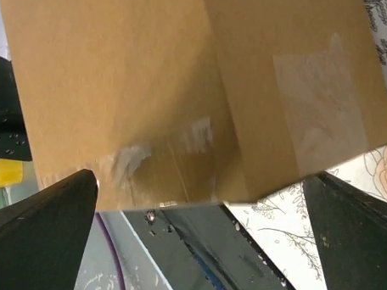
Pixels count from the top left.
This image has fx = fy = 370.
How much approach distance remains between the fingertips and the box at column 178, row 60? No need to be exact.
The approach depth from the fingertips to the box at column 178, row 60 is about 0.01 meters.
